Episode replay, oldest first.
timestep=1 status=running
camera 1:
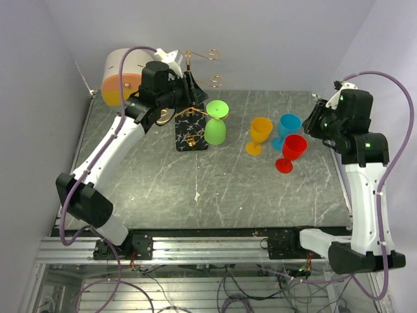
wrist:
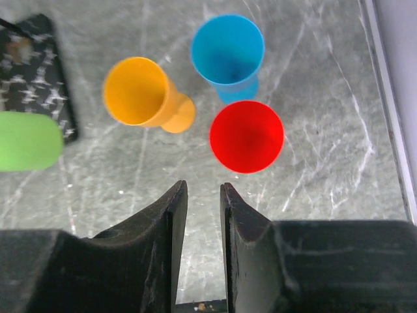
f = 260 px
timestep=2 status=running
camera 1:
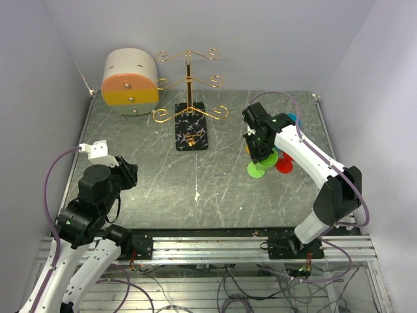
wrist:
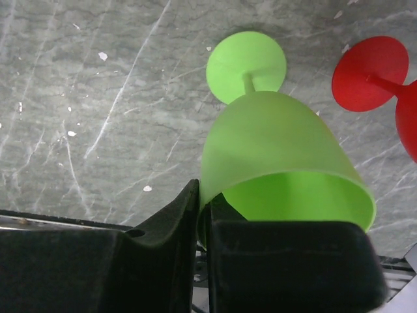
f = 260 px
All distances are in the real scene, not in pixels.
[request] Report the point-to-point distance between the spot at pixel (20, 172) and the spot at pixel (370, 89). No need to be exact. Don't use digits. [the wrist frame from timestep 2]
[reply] Forty centimetres.
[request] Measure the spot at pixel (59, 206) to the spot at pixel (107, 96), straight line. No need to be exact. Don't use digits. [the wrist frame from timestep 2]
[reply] Seventeen centimetres.
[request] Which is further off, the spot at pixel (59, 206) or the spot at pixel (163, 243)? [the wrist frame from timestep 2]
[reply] The spot at pixel (59, 206).
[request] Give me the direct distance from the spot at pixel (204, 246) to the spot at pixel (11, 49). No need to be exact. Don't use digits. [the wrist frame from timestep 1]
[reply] Fifty-four centimetres.
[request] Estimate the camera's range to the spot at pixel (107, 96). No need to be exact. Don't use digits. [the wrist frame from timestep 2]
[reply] Twenty-five centimetres.
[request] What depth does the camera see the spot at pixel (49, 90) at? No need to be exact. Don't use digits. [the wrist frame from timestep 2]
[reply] Twenty-five centimetres.
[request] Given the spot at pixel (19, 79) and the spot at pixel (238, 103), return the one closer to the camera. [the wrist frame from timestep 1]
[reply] The spot at pixel (238, 103).
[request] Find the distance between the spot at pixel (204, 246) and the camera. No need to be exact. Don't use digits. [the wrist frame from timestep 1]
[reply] Forty-six centimetres.
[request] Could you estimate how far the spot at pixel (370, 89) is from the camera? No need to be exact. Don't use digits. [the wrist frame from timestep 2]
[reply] Twenty-six centimetres.
